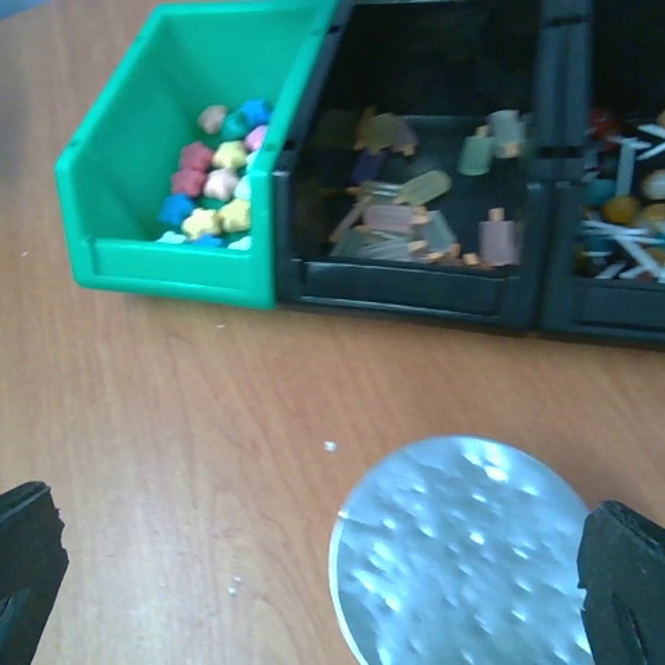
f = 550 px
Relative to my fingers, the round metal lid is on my right.
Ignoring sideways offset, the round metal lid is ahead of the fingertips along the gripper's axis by 0.053 m.
